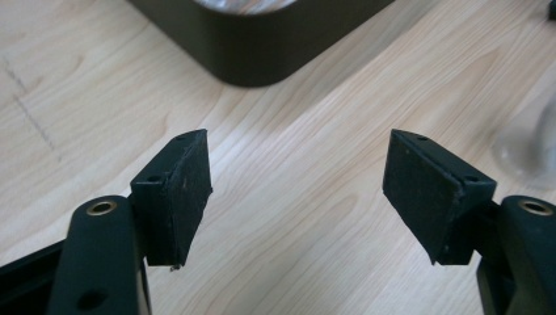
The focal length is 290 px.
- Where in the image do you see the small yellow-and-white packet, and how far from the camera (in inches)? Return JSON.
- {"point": null, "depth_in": null}
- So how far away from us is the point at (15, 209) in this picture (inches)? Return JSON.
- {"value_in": 6.6}
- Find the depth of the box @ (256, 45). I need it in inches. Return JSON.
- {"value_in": 7.1}
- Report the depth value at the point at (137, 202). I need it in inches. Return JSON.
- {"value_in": 2.9}
